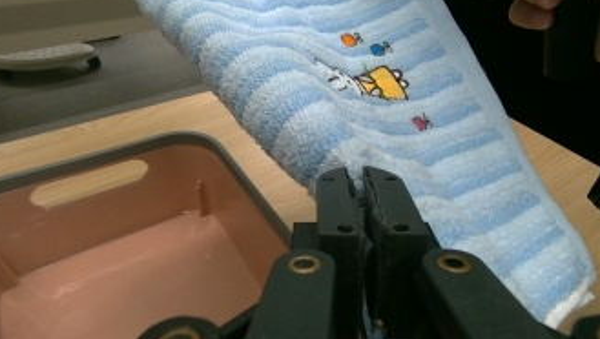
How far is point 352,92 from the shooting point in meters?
0.18

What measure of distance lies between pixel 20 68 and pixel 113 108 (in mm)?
446

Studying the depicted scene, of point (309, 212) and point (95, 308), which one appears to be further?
point (309, 212)

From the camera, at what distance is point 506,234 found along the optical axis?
16.7 centimetres

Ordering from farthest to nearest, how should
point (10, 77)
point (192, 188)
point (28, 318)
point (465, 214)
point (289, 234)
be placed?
point (10, 77)
point (192, 188)
point (28, 318)
point (289, 234)
point (465, 214)

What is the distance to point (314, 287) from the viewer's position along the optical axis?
0.209ft

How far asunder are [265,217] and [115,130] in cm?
29.5

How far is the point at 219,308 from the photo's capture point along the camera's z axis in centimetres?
30.2

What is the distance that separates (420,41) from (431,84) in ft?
0.09

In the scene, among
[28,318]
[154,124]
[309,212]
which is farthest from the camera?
[154,124]

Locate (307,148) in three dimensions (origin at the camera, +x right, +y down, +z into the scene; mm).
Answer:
(3, -7, 131)

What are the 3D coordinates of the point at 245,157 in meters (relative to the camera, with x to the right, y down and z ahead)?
(-0.061, -0.013, 0.449)

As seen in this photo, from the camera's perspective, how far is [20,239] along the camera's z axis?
30.2 cm

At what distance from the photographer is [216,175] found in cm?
33.6

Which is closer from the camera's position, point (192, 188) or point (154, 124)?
point (192, 188)

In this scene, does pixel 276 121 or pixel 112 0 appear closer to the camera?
pixel 276 121

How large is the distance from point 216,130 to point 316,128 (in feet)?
1.23

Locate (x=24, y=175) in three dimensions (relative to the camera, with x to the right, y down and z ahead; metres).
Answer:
(-0.194, 0.005, 0.284)

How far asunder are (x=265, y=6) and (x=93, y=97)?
1635 mm

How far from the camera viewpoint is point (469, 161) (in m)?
0.18

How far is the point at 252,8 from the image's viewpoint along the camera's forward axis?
0.19m

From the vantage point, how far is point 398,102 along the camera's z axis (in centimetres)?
18.3

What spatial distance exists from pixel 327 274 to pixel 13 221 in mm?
312
